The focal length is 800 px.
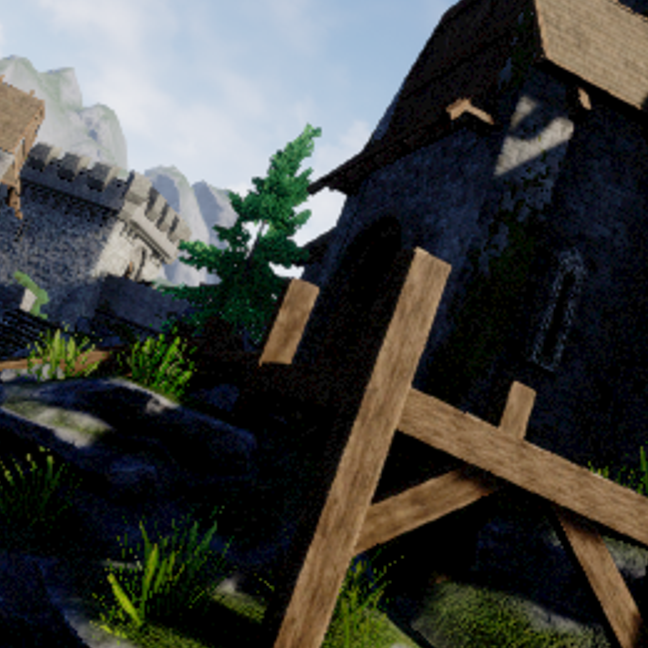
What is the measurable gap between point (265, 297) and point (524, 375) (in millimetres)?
14951

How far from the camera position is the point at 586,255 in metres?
12.7

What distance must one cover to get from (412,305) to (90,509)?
12.0 feet

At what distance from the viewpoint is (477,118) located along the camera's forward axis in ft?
39.7

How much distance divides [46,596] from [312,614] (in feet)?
6.98

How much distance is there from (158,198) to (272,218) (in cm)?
3091

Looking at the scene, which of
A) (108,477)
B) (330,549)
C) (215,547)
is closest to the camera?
(330,549)

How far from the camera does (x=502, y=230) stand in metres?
11.9

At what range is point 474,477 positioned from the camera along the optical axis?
22.0ft

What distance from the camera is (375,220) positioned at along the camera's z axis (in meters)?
15.1

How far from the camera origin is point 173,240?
60156 millimetres

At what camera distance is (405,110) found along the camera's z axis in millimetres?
17029

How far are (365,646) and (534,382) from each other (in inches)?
254

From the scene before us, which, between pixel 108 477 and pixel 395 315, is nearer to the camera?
pixel 395 315

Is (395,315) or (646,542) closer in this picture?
(395,315)

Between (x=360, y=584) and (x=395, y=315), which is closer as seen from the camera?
(x=395, y=315)

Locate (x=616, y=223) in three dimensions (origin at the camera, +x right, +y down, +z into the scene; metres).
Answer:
(4.46, -1.69, 12.91)

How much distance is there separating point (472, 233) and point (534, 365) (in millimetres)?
2100

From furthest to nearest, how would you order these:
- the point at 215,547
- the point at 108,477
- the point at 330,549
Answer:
the point at 108,477 > the point at 215,547 > the point at 330,549

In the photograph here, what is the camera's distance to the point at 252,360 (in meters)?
9.30

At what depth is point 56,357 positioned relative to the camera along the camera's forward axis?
9.19 metres

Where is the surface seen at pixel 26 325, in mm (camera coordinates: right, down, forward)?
(-8812, -57, 22877)

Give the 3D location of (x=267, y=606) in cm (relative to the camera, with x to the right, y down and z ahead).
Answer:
(-46, 201, 630)
